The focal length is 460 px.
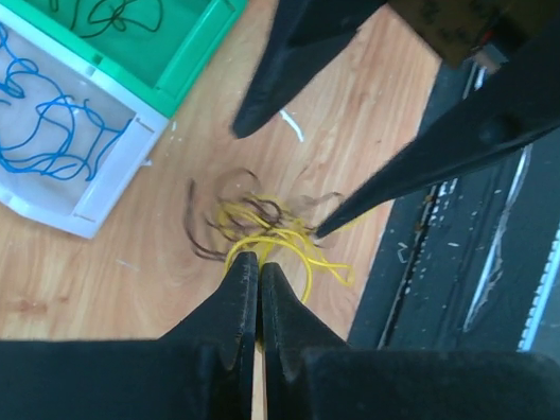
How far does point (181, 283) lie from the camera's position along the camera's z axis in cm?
41.3

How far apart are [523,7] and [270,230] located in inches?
12.43

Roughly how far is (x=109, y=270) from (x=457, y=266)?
1.048 feet

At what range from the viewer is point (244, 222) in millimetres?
416

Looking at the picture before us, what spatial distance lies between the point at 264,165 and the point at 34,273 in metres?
0.23

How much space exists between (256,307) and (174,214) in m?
0.32

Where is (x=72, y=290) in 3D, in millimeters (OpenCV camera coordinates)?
(-188, 73, 406)

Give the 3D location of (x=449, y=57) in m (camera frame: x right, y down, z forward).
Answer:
(0.060, -0.054, 0.165)

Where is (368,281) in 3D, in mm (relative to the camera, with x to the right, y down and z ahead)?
(82, 67, 430)

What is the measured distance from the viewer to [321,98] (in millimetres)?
418

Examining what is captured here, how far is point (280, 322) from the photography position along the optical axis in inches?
3.60

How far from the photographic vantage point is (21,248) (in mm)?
402

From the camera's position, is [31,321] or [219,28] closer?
[219,28]

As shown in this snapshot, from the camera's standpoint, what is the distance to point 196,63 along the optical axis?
0.37 metres

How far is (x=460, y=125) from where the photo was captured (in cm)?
12.0

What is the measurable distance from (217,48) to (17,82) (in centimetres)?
18.0

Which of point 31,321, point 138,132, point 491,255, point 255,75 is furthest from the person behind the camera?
point 491,255

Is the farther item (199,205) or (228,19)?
(199,205)

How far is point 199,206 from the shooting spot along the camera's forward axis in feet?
1.35

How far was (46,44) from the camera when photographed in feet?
1.06

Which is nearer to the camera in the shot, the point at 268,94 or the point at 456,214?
the point at 268,94

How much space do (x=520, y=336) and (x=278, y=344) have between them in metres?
0.43

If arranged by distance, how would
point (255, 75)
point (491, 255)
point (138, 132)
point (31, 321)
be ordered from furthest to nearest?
point (491, 255) → point (31, 321) → point (138, 132) → point (255, 75)
